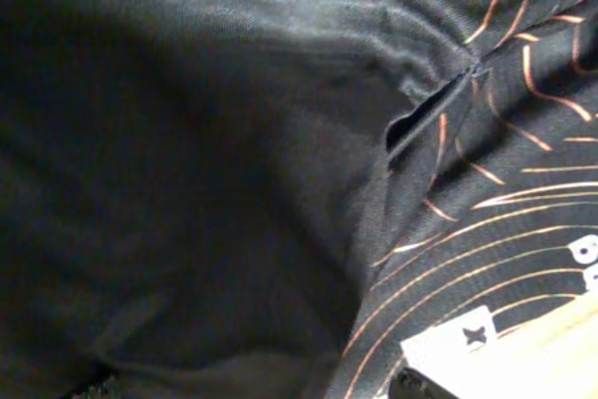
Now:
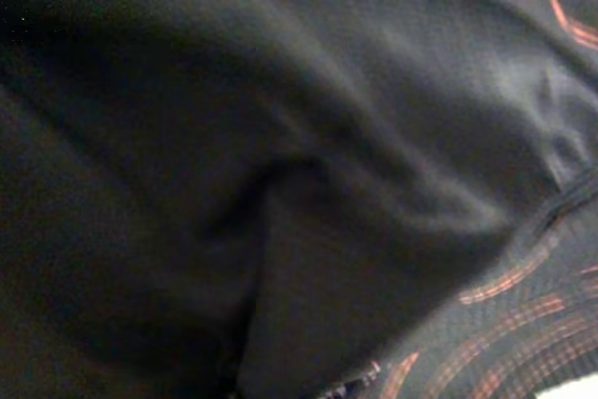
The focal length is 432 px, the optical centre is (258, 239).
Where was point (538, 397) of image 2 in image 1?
[402, 343]
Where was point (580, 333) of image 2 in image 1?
[429, 284]
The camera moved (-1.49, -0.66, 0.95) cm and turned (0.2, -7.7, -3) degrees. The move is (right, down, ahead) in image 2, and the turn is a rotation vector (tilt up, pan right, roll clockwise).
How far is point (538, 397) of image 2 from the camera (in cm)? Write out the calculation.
In image 1: (402, 343)
Lens distortion: small
Corrected for the turn = (402, 343) rotated by (-0.2, 7.7, 3) degrees = (464, 360)
Parallax in x = 464 - 538 = -74 px
Pixels from centre = 464 - 258 = 206 px
Depth = (focal length · move right - pixels from centre · move ahead) / parallax = (432 · (-1.49) - 206 · 0.95) / (-74) = (-643.68 - 195.7) / (-74) = -839.38 / (-74) = 11.3 cm
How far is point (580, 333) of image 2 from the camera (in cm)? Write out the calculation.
In image 1: (429, 284)
Lens distortion: small
Corrected for the turn = (429, 284) rotated by (-0.2, 7.7, 3) degrees = (498, 300)
Parallax in x = 498 - 580 = -82 px
Pixels from centre = 498 - 258 = 240 px
Depth = (focal length · move right - pixels from centre · move ahead) / parallax = (432 · (-1.49) - 240 · 0.95) / (-82) = (-643.68 - 228) / (-82) = -871.68 / (-82) = 10.6 cm
